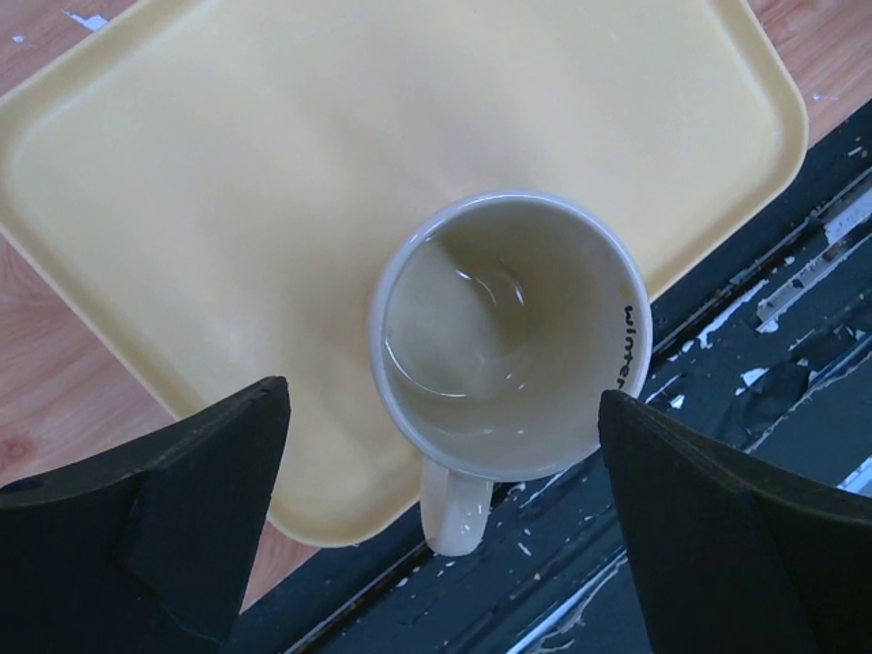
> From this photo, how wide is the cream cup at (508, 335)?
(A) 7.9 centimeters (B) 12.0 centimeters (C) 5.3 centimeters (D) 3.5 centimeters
A
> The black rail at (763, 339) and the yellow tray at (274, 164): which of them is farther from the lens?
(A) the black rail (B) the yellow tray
A
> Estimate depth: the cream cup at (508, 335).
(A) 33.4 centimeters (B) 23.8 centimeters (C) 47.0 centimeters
B
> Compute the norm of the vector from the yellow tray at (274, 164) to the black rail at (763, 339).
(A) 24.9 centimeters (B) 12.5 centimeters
A
